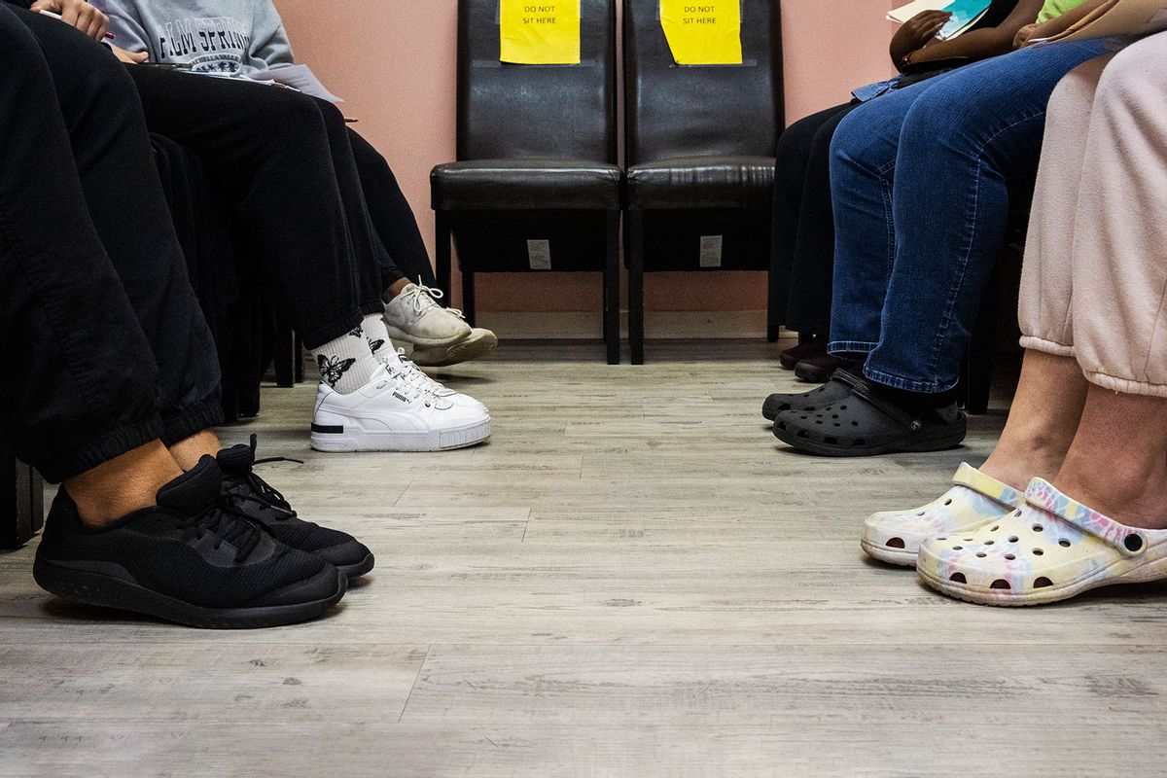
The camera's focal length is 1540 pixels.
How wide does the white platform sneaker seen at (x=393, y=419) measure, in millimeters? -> ~109 mm.
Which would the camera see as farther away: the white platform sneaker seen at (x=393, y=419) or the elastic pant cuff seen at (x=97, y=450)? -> The white platform sneaker.
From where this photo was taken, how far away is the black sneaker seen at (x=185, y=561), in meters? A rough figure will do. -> ~1.43 m.
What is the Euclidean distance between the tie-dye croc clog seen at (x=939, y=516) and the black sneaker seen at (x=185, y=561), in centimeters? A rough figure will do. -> ~76 cm.
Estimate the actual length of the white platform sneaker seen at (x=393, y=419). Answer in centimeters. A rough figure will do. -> ~25 cm.
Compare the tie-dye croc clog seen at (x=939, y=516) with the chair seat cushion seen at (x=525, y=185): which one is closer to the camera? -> The tie-dye croc clog.
